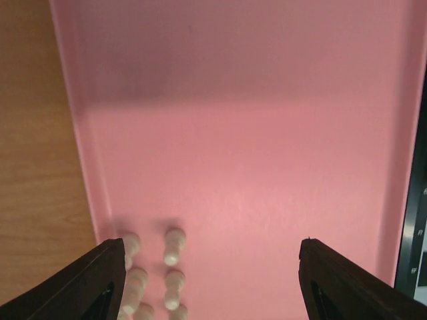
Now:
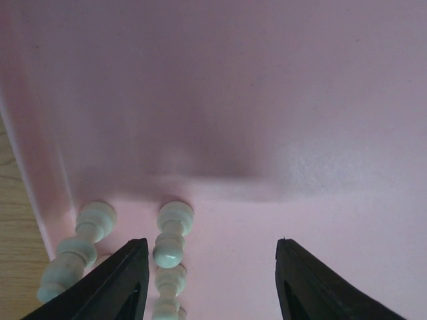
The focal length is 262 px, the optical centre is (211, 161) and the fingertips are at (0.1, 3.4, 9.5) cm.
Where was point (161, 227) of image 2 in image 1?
[166, 244]
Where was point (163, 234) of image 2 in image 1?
[167, 248]
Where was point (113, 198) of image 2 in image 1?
[137, 226]
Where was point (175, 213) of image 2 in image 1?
[174, 235]
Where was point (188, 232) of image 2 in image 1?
[183, 247]
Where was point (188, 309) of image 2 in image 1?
[188, 305]
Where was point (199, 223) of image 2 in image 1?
[190, 242]
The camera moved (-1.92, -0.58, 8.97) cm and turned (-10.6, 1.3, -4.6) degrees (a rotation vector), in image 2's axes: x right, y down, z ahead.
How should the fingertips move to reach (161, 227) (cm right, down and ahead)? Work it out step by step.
Match in image 1: (166, 244)
Lens distortion: small
With the camera's turn undone = (166, 244) rotated by (10.6, -1.3, 4.6) degrees = (157, 189)
Shift in y = 189 - 227 = -38 px
Pixels from centre = 189 - 161 = 28 px
Depth = (focal length · move down - pixels from centre · move ahead) / shift = (262 · (-0.58) - 28 · 8.97) / (-38) = (-151.96 - 251.16) / (-38) = -403.12 / (-38) = 10.6 cm
Right of the camera = (x - centre x) · depth / focal length = (161 - 211) · 10.6 / 262 = -2.0 cm
Down from the camera = (y - centre y) · depth / focal length = (227 - 161) · 10.6 / 262 = 2.7 cm
Offset = (right, down, depth) - fingertips = (-2.0, 2.7, 10.6) - (0.1, 3.4, 9.5) = (-2.1, -0.7, 1.1) cm
Would closing now pinch that exact spot? maybe
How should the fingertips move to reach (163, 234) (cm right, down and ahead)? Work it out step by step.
Match in image 1: (167, 248)
Lens distortion: small
With the camera's turn undone = (167, 248) rotated by (10.6, -1.3, 4.6) degrees = (158, 193)
Shift in y = 193 - 234 = -41 px
Pixels from centre = 193 - 161 = 32 px
Depth = (focal length · move down - pixels from centre · move ahead) / shift = (262 · (-0.58) - 32 · 8.97) / (-41) = (-151.96 - 287.04) / (-41) = -439 / (-41) = 10.7 cm
Right of the camera = (x - centre x) · depth / focal length = (163 - 211) · 10.7 / 262 = -2.0 cm
Down from the camera = (y - centre y) · depth / focal length = (234 - 161) · 10.7 / 262 = 3.0 cm
Offset = (right, down, depth) - fingertips = (-2.0, 3.0, 10.7) - (0.1, 3.4, 9.5) = (-2.1, -0.4, 1.2) cm
Would closing now pinch that exact spot? maybe
